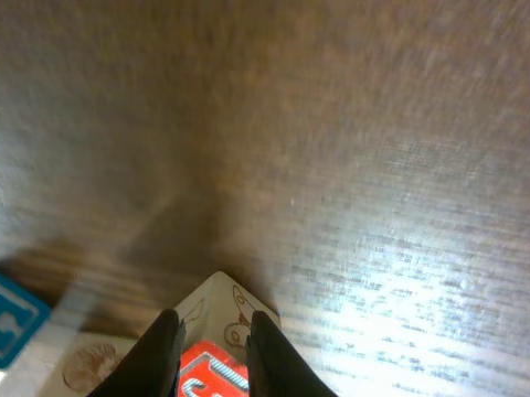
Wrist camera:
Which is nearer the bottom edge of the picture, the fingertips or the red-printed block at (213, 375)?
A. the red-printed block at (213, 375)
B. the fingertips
A.
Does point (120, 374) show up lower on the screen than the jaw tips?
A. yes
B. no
A.
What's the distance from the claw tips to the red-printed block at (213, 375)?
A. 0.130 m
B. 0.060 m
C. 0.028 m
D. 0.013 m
D.
